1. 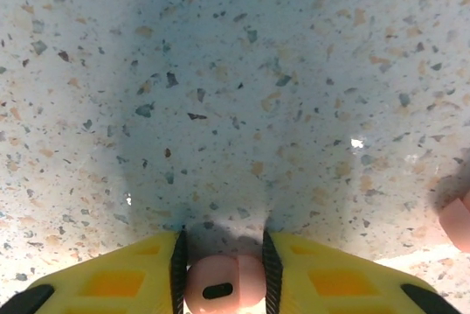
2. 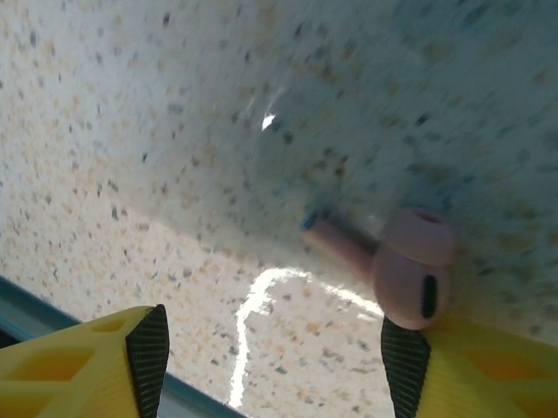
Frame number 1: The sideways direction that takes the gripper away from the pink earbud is left.
